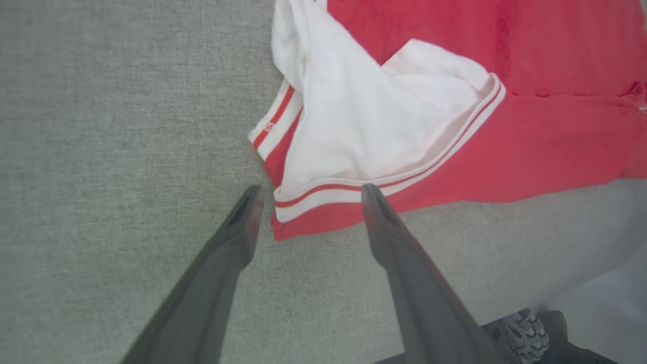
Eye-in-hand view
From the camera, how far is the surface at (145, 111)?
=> Close to 12.4 cm.
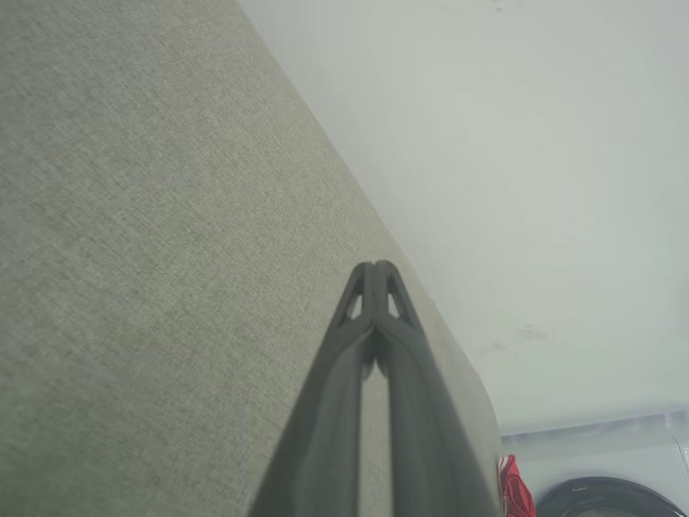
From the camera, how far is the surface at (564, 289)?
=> Close to 75.0 cm.
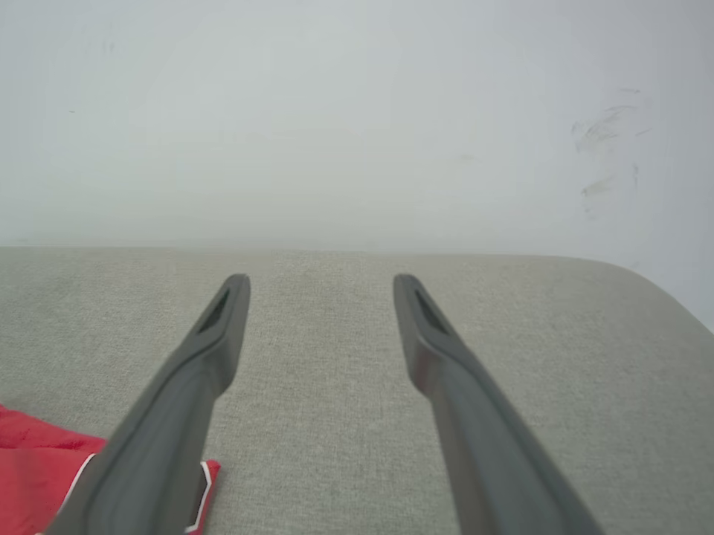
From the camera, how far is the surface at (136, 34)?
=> Close to 50.0 cm.
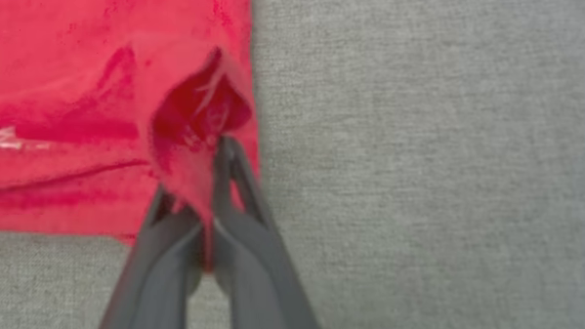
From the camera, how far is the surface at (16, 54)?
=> Close to 18.1 cm.
